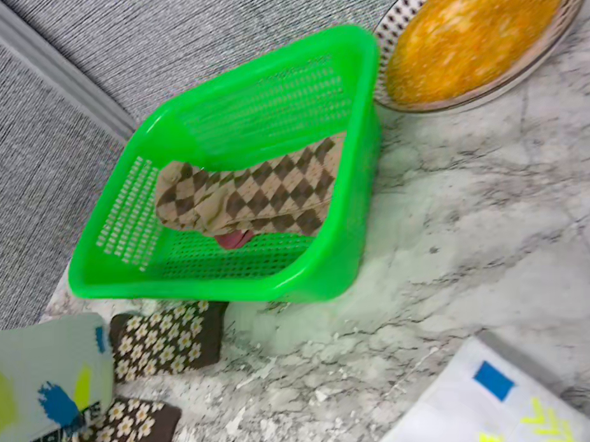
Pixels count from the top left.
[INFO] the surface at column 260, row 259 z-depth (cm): 47.1
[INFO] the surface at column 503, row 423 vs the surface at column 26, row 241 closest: surface at column 503, row 423
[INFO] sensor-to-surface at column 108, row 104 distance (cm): 88.2
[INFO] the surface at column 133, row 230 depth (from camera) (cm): 56.6
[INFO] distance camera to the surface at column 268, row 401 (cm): 37.8
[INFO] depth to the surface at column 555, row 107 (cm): 36.0
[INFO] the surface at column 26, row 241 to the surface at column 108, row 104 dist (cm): 29.6
